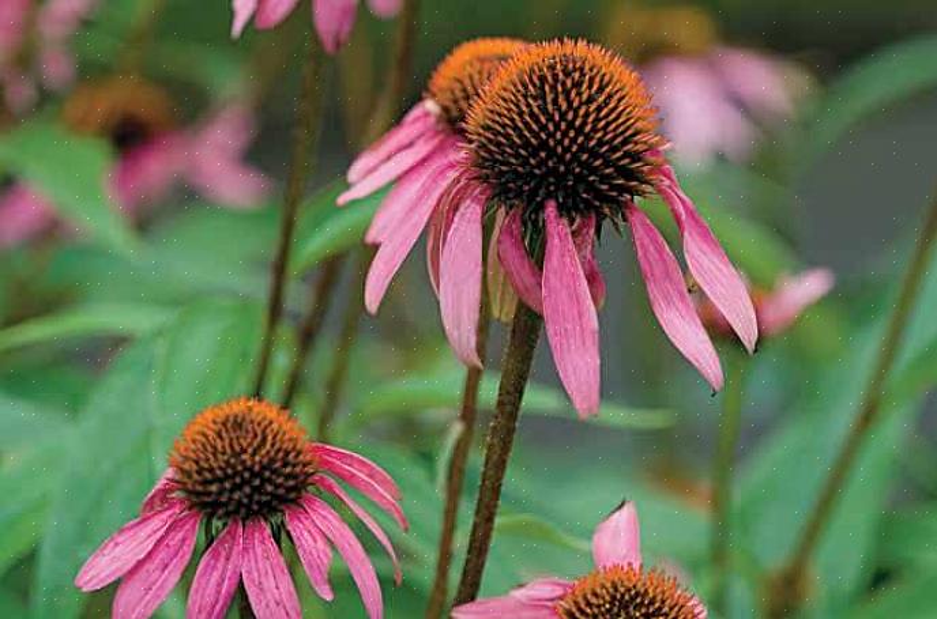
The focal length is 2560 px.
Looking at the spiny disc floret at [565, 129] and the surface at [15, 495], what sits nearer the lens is the spiny disc floret at [565, 129].
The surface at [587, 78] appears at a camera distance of 46.7 cm.
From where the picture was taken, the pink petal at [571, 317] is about 42.1 cm away.
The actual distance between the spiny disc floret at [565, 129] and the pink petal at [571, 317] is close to 4.9 cm.
